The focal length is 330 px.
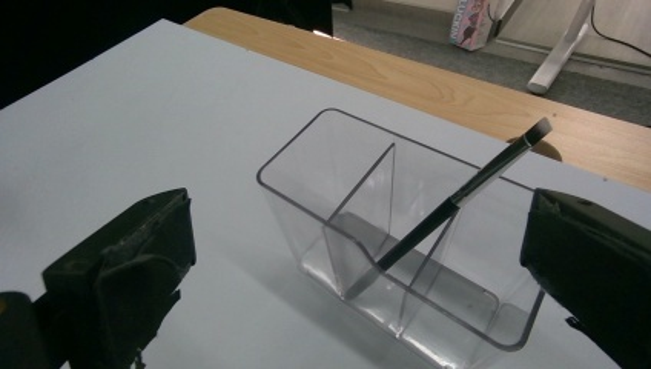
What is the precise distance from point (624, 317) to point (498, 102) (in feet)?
1.08

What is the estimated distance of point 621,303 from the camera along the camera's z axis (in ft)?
0.21

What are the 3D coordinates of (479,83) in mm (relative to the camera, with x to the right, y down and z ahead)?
(172, -111, 368)

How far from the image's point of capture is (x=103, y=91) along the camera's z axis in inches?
16.24

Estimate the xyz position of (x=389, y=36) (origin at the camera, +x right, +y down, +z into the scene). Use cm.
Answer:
(31.0, -71.2, 160.4)

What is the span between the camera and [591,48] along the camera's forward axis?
1.34m

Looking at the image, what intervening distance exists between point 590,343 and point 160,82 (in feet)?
1.54

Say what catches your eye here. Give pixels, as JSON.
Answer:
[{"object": "clear organizer", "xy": [396, 234]}]

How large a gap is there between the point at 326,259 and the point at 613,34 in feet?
5.99

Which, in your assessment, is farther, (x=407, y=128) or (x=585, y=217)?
(x=407, y=128)

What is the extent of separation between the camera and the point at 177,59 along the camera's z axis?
17.29 inches

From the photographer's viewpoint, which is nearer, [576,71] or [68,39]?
[68,39]

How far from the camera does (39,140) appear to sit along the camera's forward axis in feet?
1.21

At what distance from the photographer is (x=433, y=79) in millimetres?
382

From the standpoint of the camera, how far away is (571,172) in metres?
0.26

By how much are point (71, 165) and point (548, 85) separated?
1431mm

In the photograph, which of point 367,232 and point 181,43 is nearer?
point 367,232

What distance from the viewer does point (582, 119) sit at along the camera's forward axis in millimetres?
317
